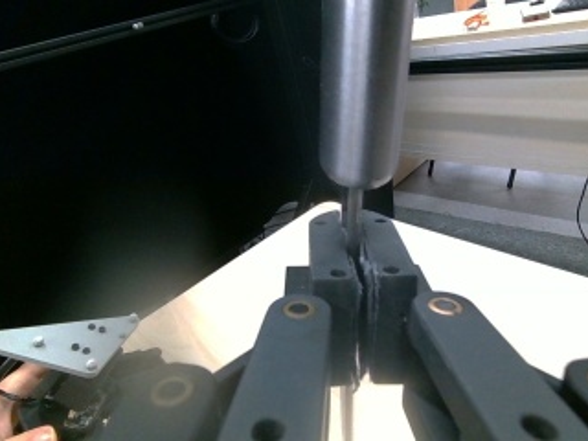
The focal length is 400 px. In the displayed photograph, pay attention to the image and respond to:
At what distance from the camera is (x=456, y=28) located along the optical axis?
4.547ft

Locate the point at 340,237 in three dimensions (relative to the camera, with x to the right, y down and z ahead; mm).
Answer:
(11, 4, 96)

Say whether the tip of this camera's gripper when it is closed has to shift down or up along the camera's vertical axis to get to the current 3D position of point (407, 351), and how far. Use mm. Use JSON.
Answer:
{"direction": "down", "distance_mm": 21}

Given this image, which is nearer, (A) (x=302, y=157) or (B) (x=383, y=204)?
(B) (x=383, y=204)

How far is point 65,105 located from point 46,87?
0.059 meters

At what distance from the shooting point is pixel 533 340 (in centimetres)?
37.7

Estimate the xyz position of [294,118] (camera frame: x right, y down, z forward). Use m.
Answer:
(0.005, -0.394, 1.547)

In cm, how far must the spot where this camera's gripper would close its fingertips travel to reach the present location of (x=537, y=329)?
37.2

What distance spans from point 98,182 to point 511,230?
4.738ft

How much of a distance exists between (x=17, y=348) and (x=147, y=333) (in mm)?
318

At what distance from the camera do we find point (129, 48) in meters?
1.183

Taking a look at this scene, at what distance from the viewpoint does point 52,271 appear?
46.08 inches

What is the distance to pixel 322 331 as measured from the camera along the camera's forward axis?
0.210 feet

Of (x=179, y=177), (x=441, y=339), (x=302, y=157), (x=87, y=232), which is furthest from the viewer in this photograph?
(x=302, y=157)

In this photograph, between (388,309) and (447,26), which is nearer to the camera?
(388,309)

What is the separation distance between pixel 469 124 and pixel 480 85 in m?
0.154

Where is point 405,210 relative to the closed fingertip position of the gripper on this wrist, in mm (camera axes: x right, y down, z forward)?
(495, -52, 1692)

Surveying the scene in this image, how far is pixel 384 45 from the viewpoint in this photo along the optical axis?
7.2 cm

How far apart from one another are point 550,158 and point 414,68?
0.623 metres

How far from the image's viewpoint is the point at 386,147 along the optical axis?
82 millimetres

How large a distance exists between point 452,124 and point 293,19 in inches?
28.34

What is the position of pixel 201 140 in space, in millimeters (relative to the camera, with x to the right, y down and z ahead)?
(-319, -276, 1396)

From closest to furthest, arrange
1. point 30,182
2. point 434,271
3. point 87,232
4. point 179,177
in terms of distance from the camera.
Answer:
point 434,271, point 30,182, point 87,232, point 179,177

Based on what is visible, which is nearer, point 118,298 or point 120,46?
point 120,46

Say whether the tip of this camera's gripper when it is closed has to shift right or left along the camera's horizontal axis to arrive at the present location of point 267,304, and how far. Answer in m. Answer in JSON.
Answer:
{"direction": "left", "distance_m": 0.049}

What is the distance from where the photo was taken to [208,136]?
1.414m

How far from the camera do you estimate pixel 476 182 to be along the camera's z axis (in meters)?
1.834
